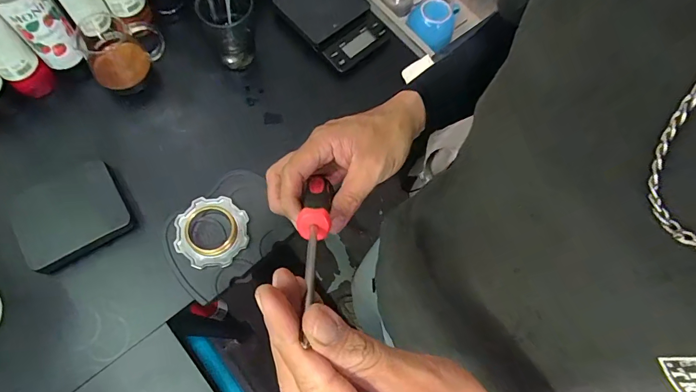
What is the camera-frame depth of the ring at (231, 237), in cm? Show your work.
Edge pixels: (172, 240), (249, 240)
Physical size parallel to the image plane ≈ 11.7 cm
Apparent size = 249 − 172 = 77 px
Focal length ≈ 370 px
Distance from the camera = focal length × physical size ÷ apparent size = 370 × 11.7 ÷ 77 = 56.2 cm
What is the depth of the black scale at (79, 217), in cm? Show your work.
Edge pixels: (17, 241), (122, 192)
Physical size parallel to the image plane ≈ 17.6 cm
Apparent size = √((122 − 17)² + (241 − 192)²) = 116 px
Distance from the camera = focal length × physical size ÷ apparent size = 370 × 17.6 ÷ 116 = 56.1 cm
